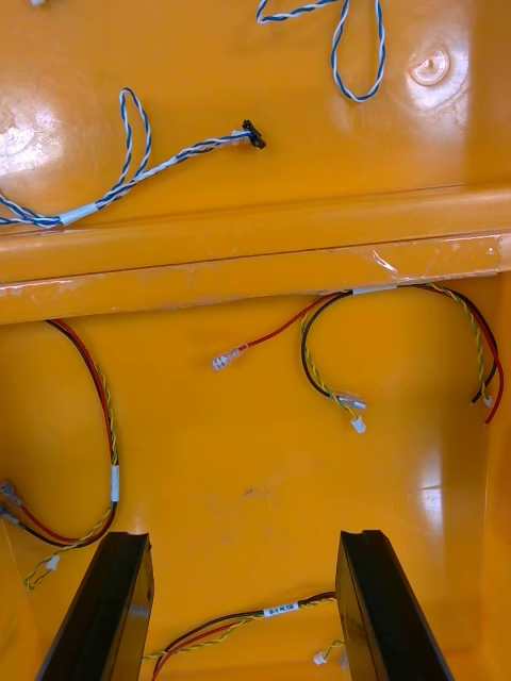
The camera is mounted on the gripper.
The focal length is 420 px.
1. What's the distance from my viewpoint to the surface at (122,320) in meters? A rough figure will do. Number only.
0.23
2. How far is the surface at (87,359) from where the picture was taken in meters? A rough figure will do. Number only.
0.23
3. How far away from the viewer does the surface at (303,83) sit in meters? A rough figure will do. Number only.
0.20
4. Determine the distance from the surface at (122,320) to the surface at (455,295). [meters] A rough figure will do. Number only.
0.18
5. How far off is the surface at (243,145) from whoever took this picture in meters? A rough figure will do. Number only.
0.20
